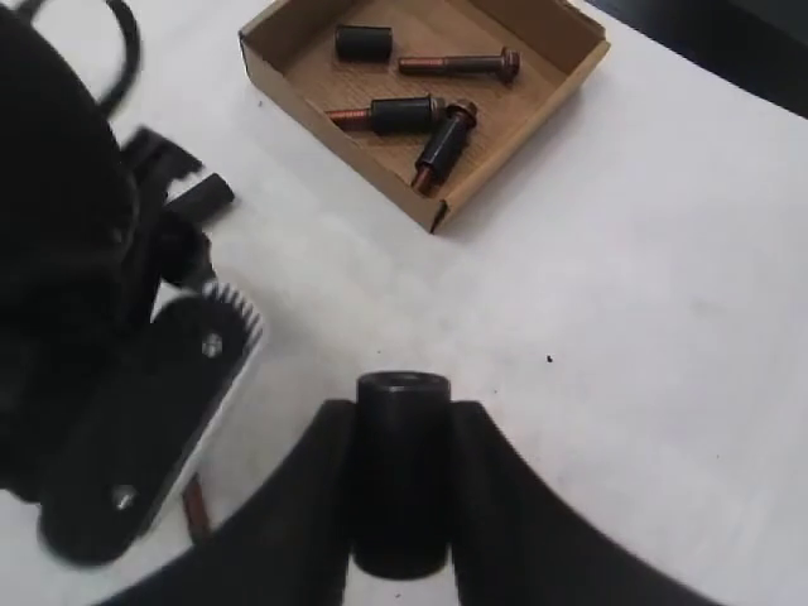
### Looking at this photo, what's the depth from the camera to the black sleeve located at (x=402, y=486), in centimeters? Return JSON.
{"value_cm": 10.5}

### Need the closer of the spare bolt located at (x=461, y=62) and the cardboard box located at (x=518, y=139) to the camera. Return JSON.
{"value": "cardboard box"}

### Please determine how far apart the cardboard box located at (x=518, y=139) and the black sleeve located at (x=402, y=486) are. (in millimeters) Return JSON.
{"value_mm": 259}

